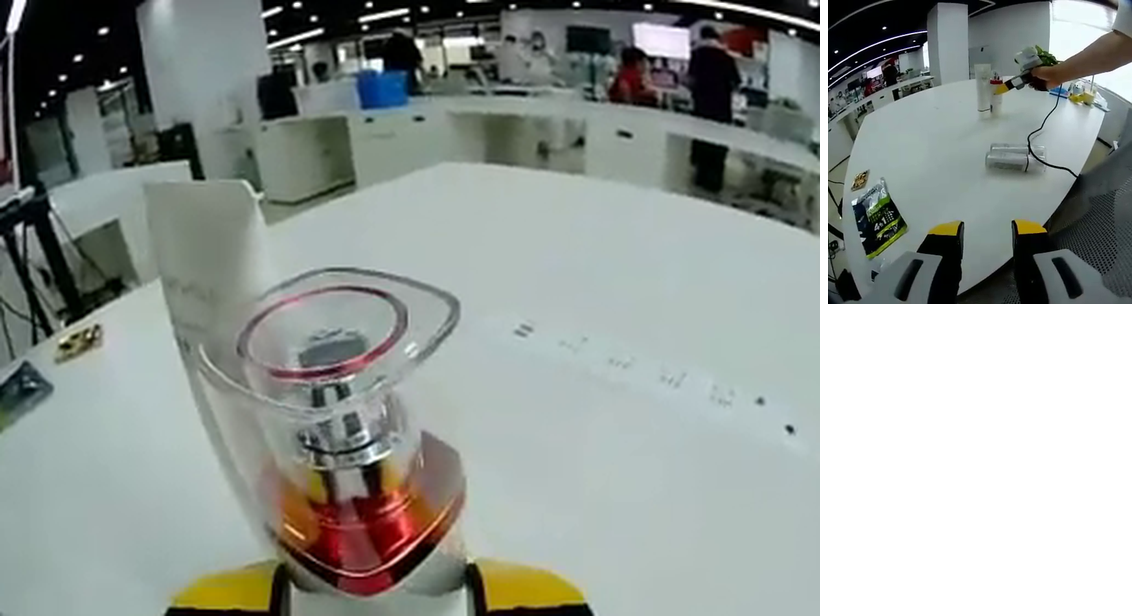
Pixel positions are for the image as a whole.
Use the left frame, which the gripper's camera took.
(1) what is distance of the tube seen at (207, 274) to the camera
(Unit: mm) Tell me briefly.
Solution: Somewhere near 96 millimetres.
(2) Which is the more distant of the spot at pixel (465, 2) and the spot at pixel (720, 465)? Tell me briefly.
Solution: The spot at pixel (465, 2), by depth.
(3) Which lies at a shorter distance from the camera: the spot at pixel (619, 364) or the spot at pixel (373, 5)? Tell me briefly.
Solution: The spot at pixel (619, 364), by the look of it.
(4) please estimate depth for the spot at pixel (195, 116)
(Unit: mm) Tell me briefly.
Solution: Its depth is about 3983 millimetres.
(5) From the camera, how far is the spot at pixel (705, 270), in mm? Tell me briefly.
Solution: It's about 483 millimetres away.
(6) the depth at the spot at pixel (595, 397), in mm? Tell me briefly.
Solution: The depth is 306 millimetres.
(7) Any idea how far the tube seen at (207, 274) is from the spot at pixel (195, 116), in mm? Tell me briefly.
Solution: Just about 4787 millimetres.
